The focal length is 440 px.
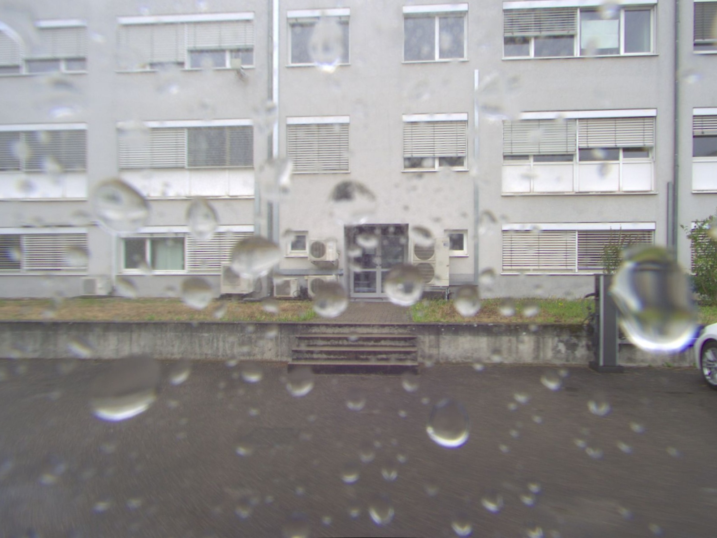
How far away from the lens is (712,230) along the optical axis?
10331mm

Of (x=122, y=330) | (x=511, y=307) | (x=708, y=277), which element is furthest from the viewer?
(x=708, y=277)

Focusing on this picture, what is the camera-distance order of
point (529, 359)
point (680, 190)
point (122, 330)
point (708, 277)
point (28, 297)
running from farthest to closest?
point (28, 297), point (680, 190), point (708, 277), point (122, 330), point (529, 359)

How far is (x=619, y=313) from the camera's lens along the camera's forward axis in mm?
6609

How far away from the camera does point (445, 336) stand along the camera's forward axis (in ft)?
24.0

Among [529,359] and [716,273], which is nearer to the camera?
[529,359]

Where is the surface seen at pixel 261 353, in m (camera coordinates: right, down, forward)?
(-1.67, 1.41, 7.59)

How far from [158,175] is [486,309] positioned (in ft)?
34.5

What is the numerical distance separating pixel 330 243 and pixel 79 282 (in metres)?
7.97

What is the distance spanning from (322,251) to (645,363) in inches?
322

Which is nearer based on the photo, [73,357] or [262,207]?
[73,357]

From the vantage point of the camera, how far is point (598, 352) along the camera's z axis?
6714 millimetres

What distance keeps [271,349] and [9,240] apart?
15.1 meters

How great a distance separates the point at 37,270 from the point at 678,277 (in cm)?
1833

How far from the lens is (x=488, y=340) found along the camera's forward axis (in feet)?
23.8

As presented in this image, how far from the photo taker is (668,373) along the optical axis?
668 centimetres

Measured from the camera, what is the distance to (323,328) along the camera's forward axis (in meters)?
7.49

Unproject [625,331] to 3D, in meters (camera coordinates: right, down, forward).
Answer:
(4.35, 0.97, 7.06)

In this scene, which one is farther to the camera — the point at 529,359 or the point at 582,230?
the point at 582,230

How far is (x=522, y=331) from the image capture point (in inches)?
284

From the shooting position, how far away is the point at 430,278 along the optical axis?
40.2 feet

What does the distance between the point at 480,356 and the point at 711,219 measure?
7212 mm

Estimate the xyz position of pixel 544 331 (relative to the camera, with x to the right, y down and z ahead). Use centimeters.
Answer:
(307, 100, 716)
